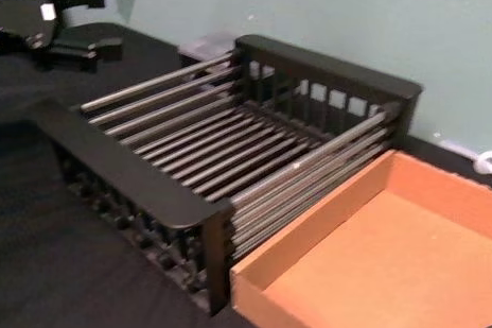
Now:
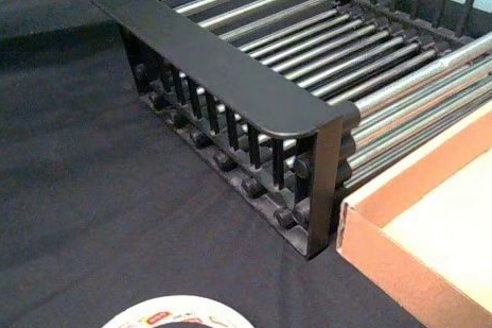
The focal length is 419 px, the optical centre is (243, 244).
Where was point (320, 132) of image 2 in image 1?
[205, 223]
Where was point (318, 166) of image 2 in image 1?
[208, 246]
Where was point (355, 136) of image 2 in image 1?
[235, 221]
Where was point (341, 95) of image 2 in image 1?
[237, 181]
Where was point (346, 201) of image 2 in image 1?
[232, 270]
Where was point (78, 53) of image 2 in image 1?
[9, 146]
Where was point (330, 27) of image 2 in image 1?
[227, 124]
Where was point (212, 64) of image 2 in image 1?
[125, 172]
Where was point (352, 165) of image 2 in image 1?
[236, 242]
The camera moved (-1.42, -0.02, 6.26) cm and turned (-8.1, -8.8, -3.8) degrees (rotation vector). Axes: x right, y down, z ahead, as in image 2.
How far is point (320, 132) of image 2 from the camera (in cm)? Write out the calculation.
In image 1: (205, 223)
Lens distortion: small
Corrected for the turn = (205, 223) rotated by (8.1, 8.8, 3.8) degrees = (273, 162)
Shift in x = 273 − 320 = -47 px
Pixels from centre = 273 − 243 = 30 px
Depth = (focal length × move right − pixels from centre × move ahead) / shift = (419 × (-1.42) − 30 × 6.26) / (-47) = (-594.98 − 187.8) / (-47) = -782.78 / (-47) = 16.7 cm
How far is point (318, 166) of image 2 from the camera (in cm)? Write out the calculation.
In image 1: (208, 246)
Lens distortion: small
Corrected for the turn = (208, 246) rotated by (8.1, 8.8, 3.8) degrees = (274, 186)
Shift in x = 274 − 318 = -44 px
Pixels from centre = 274 − 243 = 31 px
Depth = (focal length × move right − pixels from centre × move ahead) / shift = (419 × (-1.42) − 31 × 6.26) / (-44) = (-594.98 − 194.06) / (-44) = -789.04 / (-44) = 17.9 cm
